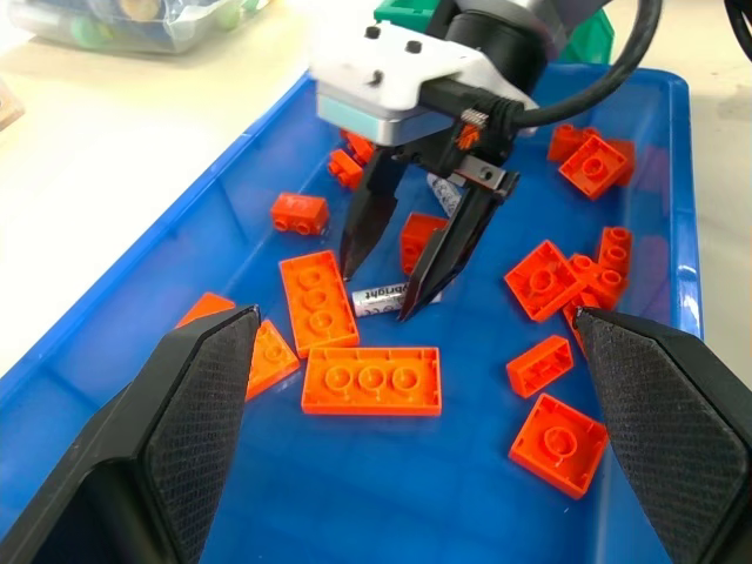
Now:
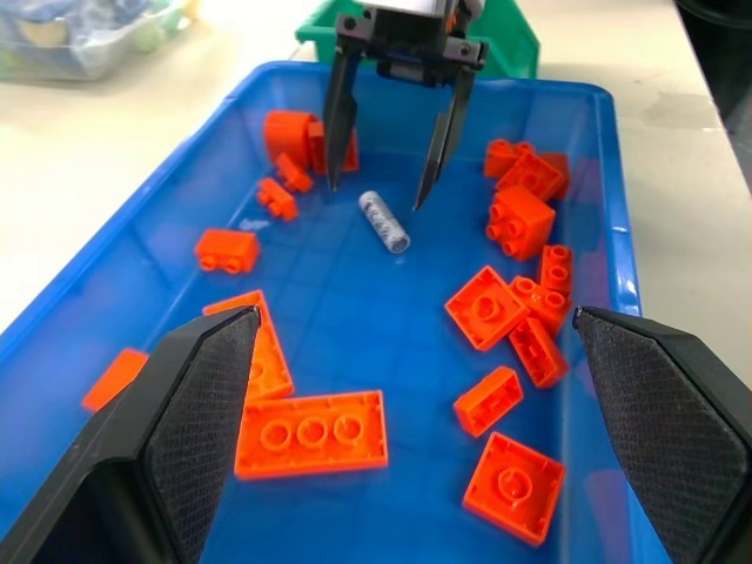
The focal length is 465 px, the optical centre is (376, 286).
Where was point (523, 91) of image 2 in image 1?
[594, 76]
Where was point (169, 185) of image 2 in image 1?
[254, 147]
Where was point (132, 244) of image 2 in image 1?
[219, 199]
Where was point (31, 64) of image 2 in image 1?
[125, 37]
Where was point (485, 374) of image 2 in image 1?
[538, 341]
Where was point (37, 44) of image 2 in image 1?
[132, 18]
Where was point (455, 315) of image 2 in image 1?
[513, 286]
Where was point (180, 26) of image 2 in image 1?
[258, 6]
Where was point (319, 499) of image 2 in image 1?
[375, 439]
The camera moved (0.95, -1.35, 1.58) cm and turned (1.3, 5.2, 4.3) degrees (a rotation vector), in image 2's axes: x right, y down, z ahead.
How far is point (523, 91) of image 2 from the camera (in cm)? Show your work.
Match in image 1: (594, 76)
Lens distortion: small
Without the rotation = (594, 76) rotated by (-1.3, -5.2, -4.3) degrees = (528, 82)
Shift in y = 82 - 91 = -9 px, too small to triangulate
Depth: about 28.4 cm
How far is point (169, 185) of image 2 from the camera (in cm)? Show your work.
Match in image 1: (254, 147)
Lens distortion: small
Without the rotation = (254, 147) rotated by (-1.3, -5.2, -4.3) degrees = (199, 166)
Shift in x = 199 - 169 = 30 px
Pixels from centre = 199 - 376 = -177 px
Depth = (focal length * move right - pixels from centre * move ahead) / shift = (465 * 0.95 - (-177) * 1.58) / 30 = (441.75 - (-279.66)) / 30 = 721.41 / 30 = 24.0 cm
